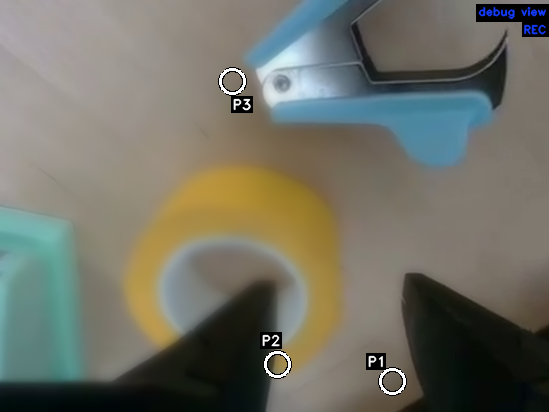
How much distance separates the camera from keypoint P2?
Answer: 13.2 centimeters
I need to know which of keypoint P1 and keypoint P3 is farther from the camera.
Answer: keypoint P1
